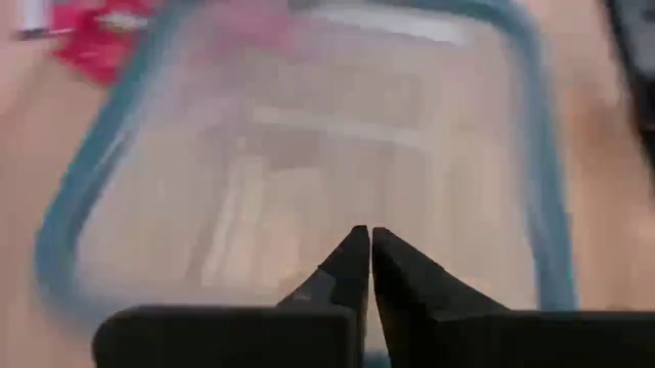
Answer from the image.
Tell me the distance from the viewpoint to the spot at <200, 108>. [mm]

217

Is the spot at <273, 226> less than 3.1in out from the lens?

no

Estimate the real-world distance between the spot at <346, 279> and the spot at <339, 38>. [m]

0.233

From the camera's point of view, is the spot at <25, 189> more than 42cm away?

no

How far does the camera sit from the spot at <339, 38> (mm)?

257

